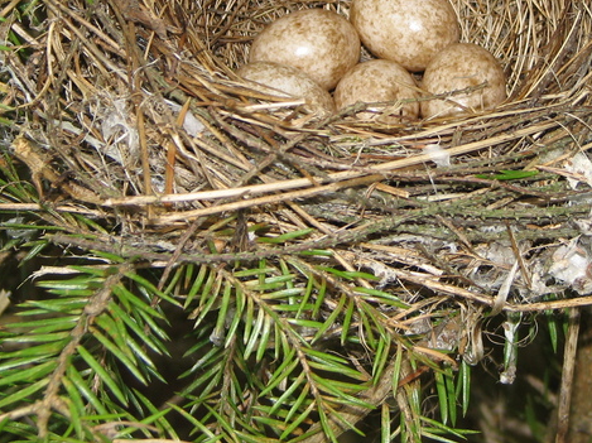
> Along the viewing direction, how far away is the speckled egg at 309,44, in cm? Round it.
The speckled egg at 309,44 sits about 26 cm away.
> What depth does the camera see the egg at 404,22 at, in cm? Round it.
26 cm, roughly.
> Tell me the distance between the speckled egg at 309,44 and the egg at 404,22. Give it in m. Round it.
The distance is about 0.02 m.
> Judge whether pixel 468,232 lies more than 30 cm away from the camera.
no
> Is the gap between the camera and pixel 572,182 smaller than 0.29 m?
yes
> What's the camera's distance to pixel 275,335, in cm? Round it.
Depth: 19 cm.
